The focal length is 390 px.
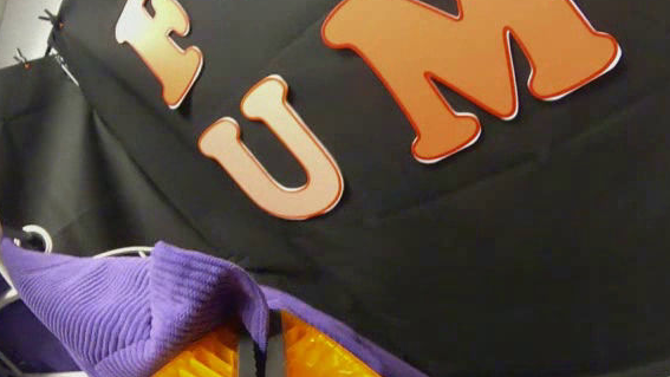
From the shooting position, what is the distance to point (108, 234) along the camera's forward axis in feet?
2.859

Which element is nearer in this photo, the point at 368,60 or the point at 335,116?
the point at 368,60

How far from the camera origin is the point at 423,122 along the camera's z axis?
58.2 cm

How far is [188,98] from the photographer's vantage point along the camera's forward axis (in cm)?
76.8

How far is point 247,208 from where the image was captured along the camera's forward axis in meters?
0.895

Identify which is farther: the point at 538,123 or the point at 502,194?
the point at 502,194

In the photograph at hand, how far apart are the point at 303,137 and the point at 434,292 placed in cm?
48.6

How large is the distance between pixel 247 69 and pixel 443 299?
698mm

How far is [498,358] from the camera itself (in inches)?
34.51

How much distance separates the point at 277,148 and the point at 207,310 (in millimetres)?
641

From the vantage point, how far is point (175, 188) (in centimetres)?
97.3

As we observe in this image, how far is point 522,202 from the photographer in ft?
1.948

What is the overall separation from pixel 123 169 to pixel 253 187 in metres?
0.450

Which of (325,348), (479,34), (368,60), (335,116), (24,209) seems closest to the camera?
(325,348)

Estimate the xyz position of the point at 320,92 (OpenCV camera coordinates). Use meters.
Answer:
(-0.021, -0.184, 0.628)

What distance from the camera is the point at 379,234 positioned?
2.517ft

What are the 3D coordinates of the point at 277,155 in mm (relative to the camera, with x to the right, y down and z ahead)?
(-115, -75, 750)
